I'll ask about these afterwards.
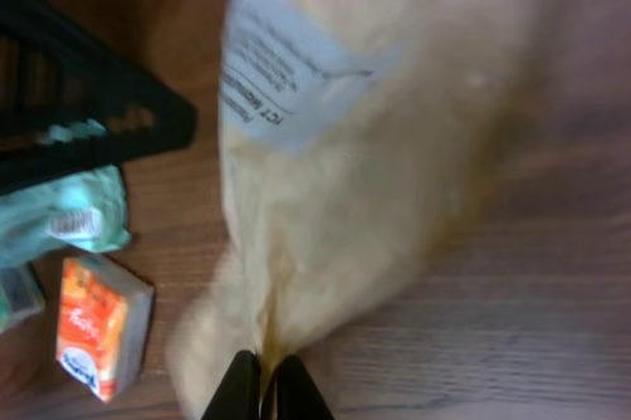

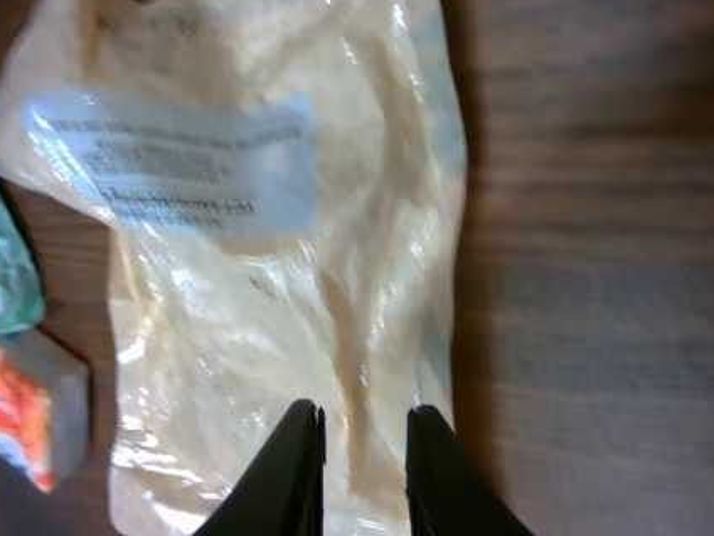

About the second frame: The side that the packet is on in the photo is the left.
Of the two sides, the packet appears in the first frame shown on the left.
